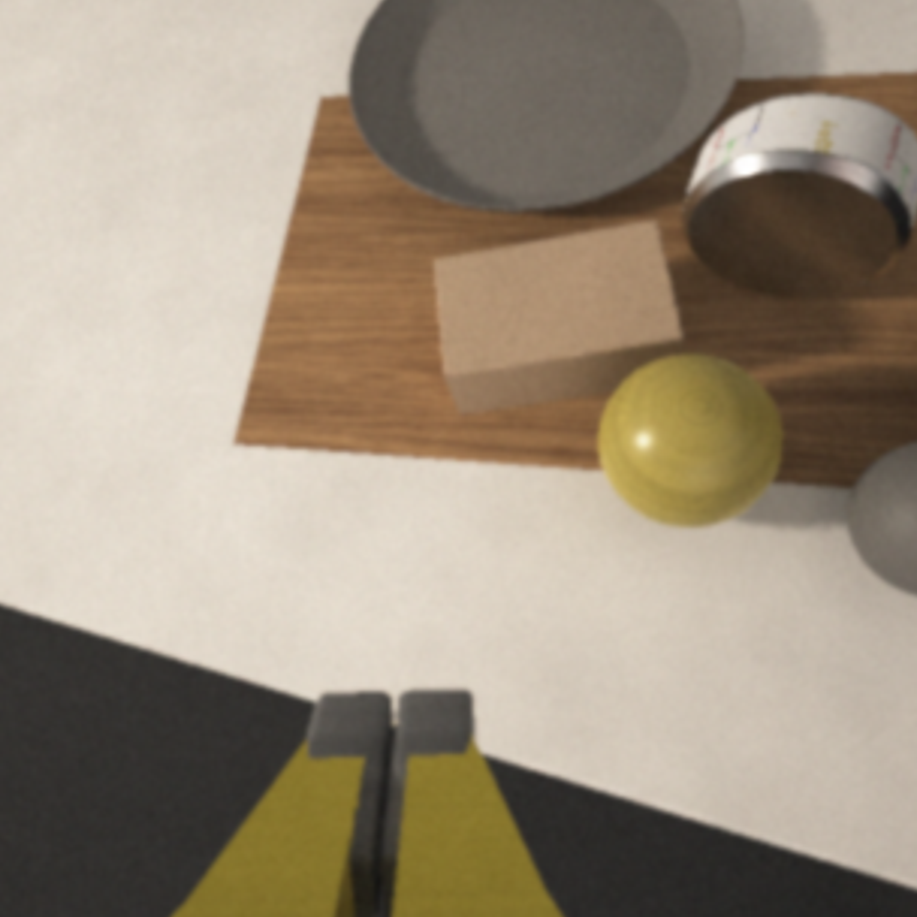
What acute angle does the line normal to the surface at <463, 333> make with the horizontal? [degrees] 90
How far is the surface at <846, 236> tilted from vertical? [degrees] 0
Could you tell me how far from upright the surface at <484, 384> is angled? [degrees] 1
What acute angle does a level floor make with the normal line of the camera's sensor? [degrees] 68
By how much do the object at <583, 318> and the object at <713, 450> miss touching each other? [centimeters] 0.7
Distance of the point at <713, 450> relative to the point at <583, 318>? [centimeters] 8.2
